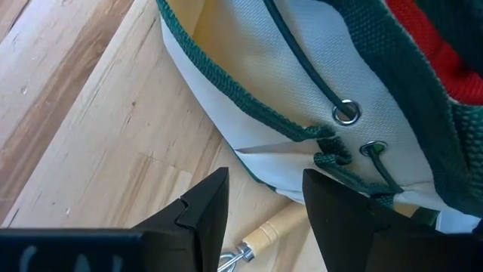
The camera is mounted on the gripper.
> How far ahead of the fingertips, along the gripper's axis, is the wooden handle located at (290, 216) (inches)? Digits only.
3.1
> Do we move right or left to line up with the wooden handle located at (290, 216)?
right
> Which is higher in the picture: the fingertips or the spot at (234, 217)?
The fingertips
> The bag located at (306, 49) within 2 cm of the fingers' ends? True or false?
False
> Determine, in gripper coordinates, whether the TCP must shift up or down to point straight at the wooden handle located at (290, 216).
down
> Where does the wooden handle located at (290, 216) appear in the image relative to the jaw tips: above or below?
Below
